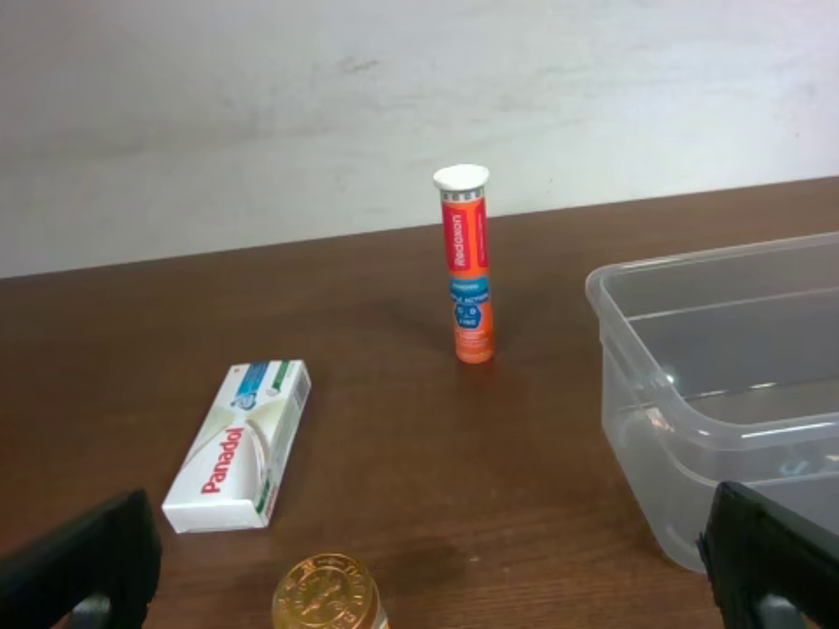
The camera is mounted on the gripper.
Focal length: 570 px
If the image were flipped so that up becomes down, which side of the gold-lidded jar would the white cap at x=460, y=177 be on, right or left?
right
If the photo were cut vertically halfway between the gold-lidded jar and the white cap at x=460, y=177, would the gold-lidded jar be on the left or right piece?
left
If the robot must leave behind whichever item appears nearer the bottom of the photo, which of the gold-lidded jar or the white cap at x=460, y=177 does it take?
the white cap
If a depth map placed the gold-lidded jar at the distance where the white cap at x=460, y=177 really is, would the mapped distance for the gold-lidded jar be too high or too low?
too high
